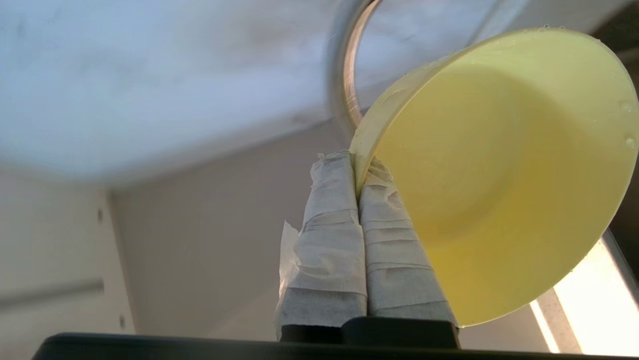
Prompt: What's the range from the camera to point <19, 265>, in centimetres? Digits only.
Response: 38.2

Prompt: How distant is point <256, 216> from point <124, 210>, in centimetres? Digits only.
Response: 23.8

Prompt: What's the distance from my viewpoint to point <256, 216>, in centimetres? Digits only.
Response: 60.2

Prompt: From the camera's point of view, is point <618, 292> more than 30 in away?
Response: No.

